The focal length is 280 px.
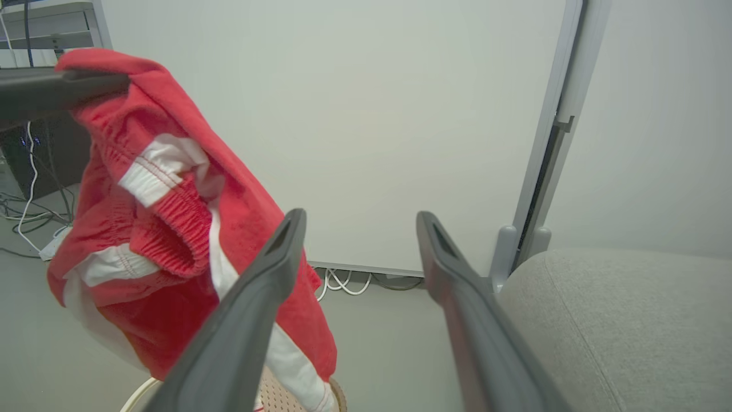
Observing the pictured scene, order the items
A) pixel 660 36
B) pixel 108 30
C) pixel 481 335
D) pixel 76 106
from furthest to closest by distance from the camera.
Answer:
pixel 108 30
pixel 660 36
pixel 76 106
pixel 481 335

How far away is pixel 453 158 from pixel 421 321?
0.42 meters

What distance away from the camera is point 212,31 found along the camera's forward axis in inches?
22.56

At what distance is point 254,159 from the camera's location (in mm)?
686

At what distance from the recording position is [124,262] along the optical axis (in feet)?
0.50

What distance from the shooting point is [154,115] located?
130 millimetres

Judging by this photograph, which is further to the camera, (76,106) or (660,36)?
(660,36)

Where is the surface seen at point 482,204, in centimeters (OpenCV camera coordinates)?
(27.9, 0.0, 65.4)

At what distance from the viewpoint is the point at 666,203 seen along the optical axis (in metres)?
0.58

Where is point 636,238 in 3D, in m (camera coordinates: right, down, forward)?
(0.643, 0.079, 0.631)

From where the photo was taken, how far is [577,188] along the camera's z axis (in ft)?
1.99

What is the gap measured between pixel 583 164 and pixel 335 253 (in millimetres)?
622

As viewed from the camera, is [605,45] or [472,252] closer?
[605,45]

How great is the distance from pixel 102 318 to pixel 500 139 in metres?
0.66

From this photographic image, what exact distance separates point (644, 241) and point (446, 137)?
54.1 cm

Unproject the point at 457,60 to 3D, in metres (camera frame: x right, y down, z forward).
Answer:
(0.182, -0.278, 0.534)

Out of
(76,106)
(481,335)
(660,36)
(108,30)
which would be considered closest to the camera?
(481,335)

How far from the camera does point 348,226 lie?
0.73 metres

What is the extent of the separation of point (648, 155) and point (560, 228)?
8.86 inches

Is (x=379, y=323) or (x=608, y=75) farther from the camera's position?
(x=379, y=323)

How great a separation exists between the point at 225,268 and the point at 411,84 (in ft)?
1.75

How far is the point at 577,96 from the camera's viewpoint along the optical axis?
0.53 m

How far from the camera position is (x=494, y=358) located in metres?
0.06
